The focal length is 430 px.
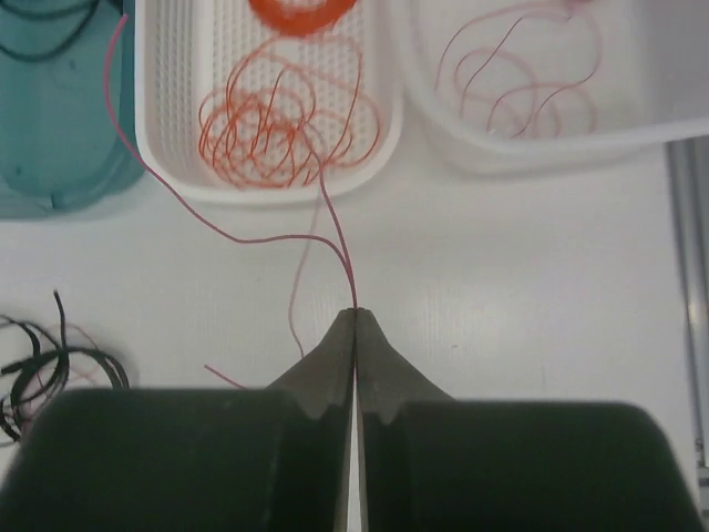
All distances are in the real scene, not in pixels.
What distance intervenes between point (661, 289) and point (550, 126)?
197 millimetres

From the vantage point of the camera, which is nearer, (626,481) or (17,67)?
(626,481)

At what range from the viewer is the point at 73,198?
15.52 inches

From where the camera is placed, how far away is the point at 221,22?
47.6 centimetres

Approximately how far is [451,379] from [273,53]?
0.394 meters

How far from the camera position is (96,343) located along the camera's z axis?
467 millimetres

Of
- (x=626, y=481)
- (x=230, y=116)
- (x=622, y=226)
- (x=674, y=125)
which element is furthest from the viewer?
(x=230, y=116)

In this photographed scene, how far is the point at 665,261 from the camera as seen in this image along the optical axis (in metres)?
0.425

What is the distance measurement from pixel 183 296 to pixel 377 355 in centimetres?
40.9

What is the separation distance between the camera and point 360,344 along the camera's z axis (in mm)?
107

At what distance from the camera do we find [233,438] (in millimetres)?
32

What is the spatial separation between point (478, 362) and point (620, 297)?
0.509ft

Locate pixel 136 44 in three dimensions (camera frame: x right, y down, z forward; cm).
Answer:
(-20.1, -20.8, 39.3)

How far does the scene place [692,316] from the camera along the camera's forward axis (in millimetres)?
423

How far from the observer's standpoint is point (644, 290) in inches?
16.68

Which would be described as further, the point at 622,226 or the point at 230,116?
the point at 230,116

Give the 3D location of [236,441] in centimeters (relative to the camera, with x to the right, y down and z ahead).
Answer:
(-0.9, 1.3, 3.2)

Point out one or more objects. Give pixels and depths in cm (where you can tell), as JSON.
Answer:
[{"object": "teal translucent plastic tray", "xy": [67, 177]}, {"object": "white perforated plastic basket", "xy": [266, 194], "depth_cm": 37.2}, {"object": "tight orange ring coil", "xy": [294, 9]}, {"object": "thin pinkish-red wire", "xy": [347, 264]}, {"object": "white plastic tub", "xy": [532, 150], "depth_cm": 30.3}, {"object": "white counter", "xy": [532, 288], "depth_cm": 43.2}]
